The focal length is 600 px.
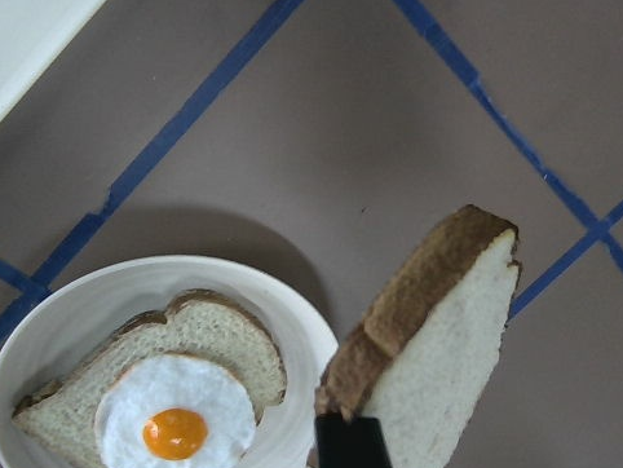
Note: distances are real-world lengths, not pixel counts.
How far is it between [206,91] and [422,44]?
11.4 centimetres

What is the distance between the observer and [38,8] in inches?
10.52

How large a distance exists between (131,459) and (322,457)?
243mm

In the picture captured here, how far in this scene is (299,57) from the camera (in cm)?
30.3

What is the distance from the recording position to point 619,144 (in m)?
0.363

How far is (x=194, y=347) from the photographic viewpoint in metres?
0.335

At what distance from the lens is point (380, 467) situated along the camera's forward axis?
0.130 meters

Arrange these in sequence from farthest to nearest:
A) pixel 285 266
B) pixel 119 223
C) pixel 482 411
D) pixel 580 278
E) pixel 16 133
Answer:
pixel 482 411
pixel 580 278
pixel 285 266
pixel 119 223
pixel 16 133

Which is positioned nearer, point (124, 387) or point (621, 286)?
point (124, 387)

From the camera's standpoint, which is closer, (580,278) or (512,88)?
(512,88)

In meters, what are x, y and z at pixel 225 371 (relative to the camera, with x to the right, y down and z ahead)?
(-0.049, 0.078, 0.339)

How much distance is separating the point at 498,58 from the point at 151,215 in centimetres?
20.4

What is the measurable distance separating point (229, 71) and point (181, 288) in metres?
0.120

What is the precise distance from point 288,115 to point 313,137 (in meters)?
0.018

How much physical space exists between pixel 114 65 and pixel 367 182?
0.145m

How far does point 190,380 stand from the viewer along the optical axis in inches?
13.13

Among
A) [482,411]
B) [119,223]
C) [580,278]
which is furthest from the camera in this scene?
[482,411]

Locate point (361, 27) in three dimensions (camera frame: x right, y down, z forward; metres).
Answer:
(0.025, -0.104, 0.304)

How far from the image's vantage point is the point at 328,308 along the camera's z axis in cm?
36.4

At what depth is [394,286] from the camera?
170mm

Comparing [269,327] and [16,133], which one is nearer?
[16,133]

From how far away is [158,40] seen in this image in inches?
11.24

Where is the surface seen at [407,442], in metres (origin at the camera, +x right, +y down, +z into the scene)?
(0.028, 0.062, 0.178)
